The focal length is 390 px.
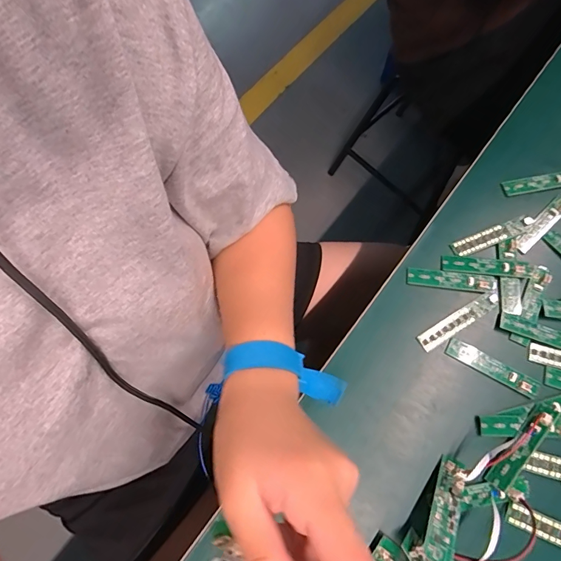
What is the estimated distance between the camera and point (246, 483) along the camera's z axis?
17.5 cm

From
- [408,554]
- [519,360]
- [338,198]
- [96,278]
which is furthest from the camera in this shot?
[338,198]

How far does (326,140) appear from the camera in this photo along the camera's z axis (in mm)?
1269

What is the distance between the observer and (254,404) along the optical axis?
206 millimetres

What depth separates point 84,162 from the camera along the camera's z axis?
0.635 ft

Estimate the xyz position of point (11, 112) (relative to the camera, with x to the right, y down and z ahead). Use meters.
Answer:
(-0.119, -0.074, 0.171)

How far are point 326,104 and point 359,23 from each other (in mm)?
256

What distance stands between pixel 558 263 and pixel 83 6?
0.438m

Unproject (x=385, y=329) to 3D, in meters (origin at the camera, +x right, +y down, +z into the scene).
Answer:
(0.102, 0.047, 0.375)

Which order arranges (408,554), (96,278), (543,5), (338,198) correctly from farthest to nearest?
1. (338,198)
2. (543,5)
3. (408,554)
4. (96,278)

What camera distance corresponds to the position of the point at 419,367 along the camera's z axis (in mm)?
360

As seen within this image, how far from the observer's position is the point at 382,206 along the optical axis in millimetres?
1150

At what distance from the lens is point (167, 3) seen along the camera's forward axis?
185 mm

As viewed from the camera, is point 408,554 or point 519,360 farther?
point 519,360

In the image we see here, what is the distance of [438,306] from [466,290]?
0.035 meters

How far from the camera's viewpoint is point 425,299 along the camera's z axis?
1.245 feet

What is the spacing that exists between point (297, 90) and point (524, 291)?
1248 millimetres

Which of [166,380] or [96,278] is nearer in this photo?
[96,278]

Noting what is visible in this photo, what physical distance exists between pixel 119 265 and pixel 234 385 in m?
0.098

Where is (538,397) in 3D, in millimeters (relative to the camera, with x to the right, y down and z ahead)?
(229, 104, 344)

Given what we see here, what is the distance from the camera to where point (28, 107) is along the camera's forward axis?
170 mm

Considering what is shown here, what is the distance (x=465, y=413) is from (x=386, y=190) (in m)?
0.858

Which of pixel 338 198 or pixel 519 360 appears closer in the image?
pixel 519 360
